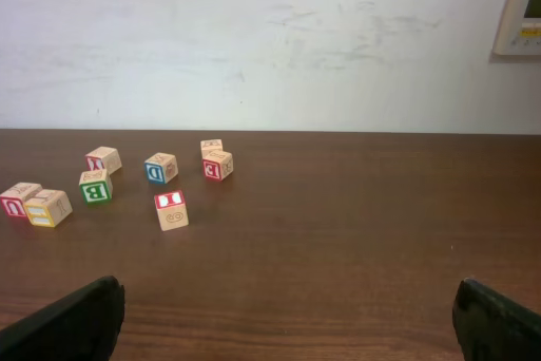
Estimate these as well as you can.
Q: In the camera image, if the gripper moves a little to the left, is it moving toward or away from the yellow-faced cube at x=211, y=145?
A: Toward
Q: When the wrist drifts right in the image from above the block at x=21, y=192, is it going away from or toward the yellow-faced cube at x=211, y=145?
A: Toward
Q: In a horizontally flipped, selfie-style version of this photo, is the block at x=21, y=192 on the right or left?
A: Right
